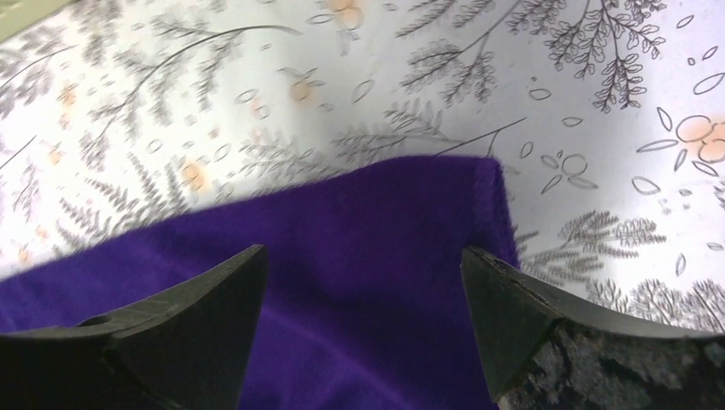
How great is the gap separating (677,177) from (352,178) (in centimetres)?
11.9

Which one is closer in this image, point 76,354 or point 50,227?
point 76,354

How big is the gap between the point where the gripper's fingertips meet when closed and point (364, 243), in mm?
18

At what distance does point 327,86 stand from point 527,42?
80mm

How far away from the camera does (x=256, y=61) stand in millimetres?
169

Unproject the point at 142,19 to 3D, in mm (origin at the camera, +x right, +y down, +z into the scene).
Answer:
(-113, -96, 185)

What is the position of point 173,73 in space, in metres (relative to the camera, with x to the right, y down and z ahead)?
(-0.097, -0.069, 0.185)

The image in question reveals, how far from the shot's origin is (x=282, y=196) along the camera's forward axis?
178 mm

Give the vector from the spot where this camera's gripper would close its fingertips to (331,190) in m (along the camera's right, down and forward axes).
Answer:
(-0.015, -0.026, 0.019)

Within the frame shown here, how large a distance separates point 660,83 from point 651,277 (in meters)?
0.069

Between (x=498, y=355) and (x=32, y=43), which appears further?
(x=32, y=43)

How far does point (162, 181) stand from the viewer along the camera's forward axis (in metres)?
0.203

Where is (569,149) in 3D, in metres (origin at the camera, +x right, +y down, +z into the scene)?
(0.075, -0.022, 0.135)

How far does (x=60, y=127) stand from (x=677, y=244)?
314 mm

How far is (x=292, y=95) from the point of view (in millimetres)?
167

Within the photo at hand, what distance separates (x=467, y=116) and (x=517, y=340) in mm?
86

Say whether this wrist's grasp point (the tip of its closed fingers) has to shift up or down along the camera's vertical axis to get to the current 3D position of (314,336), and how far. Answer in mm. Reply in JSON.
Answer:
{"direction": "down", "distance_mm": 45}

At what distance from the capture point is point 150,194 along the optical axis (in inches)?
8.18

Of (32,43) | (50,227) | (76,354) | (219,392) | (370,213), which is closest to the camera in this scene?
(76,354)

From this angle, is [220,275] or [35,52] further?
[35,52]

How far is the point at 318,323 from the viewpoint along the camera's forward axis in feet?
0.588

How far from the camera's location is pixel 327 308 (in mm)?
179

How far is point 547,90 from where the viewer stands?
5.27 inches

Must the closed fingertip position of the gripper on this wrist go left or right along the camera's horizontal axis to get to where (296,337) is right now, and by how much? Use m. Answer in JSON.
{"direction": "left", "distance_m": 0.034}

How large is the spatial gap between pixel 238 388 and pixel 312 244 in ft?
0.242

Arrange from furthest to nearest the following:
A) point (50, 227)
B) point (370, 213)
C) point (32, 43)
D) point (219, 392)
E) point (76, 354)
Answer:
point (50, 227), point (32, 43), point (370, 213), point (219, 392), point (76, 354)

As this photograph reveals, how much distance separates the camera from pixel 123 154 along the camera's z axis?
0.208 metres
